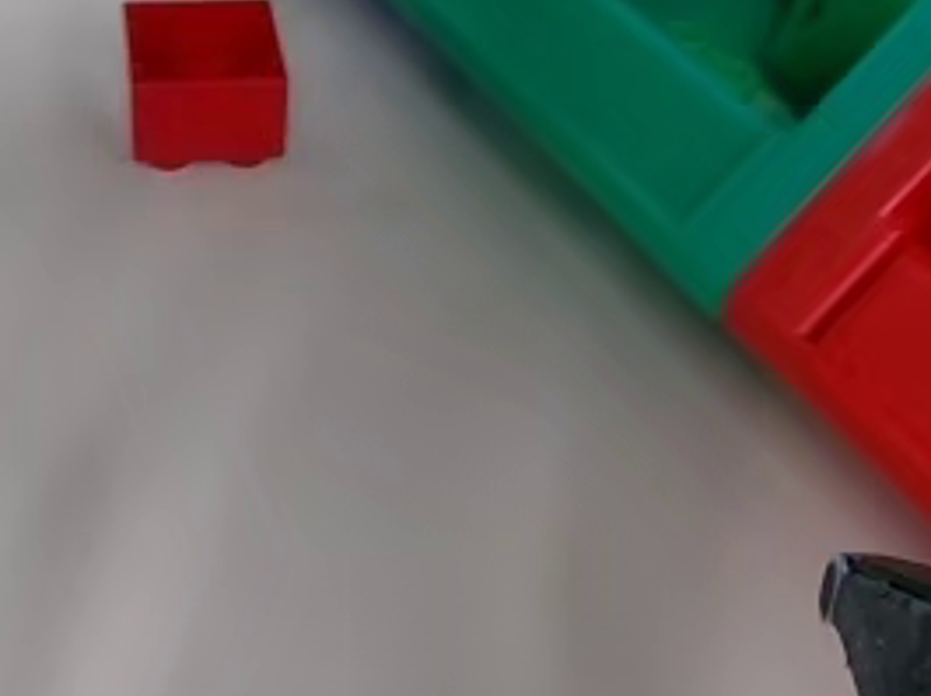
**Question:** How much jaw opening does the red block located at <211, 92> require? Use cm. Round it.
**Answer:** 3

